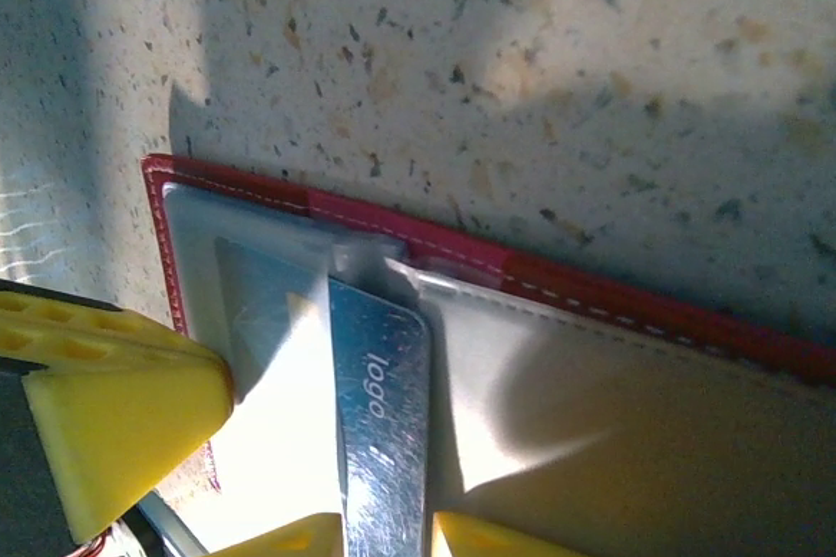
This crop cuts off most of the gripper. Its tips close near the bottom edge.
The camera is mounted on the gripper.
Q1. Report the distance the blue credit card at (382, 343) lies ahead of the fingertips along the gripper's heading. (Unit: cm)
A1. About 0.8 centimeters.

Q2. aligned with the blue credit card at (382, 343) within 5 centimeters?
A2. Yes.

